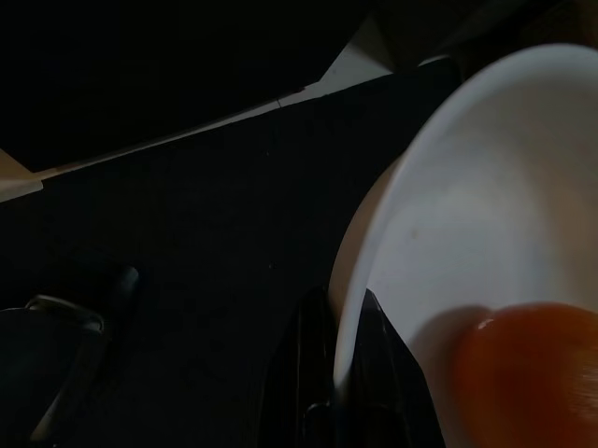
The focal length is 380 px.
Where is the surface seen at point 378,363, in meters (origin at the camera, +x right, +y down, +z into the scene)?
(0.015, 0.027, 0.071)

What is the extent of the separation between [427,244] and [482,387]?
1.89 inches

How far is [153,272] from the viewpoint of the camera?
626 mm

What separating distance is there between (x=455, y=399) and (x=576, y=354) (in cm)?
3.9

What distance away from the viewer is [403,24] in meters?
0.821

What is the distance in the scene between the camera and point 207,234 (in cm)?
66.2

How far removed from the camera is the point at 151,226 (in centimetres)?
63.6

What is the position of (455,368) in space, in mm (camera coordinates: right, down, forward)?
(54, 51, 128)

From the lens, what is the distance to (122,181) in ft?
2.078

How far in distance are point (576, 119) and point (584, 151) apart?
0.021 meters

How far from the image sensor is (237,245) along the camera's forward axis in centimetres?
67.4

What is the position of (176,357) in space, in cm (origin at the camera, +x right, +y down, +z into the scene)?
(-20.2, 22.6, 61.4)

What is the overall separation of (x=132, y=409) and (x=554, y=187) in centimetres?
63.9

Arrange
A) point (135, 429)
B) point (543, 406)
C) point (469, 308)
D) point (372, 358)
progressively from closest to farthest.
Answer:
1. point (372, 358)
2. point (543, 406)
3. point (469, 308)
4. point (135, 429)

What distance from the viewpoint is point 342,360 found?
0.073 meters

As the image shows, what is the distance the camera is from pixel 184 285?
638 millimetres

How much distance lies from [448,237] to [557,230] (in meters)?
0.054

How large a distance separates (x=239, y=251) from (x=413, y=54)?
0.596m

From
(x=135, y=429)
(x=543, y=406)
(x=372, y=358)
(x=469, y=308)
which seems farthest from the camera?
(x=135, y=429)

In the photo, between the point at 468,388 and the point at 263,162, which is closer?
the point at 468,388

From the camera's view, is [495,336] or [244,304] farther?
[244,304]

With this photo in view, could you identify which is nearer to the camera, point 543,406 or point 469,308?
point 543,406

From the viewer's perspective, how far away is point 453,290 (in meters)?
0.133
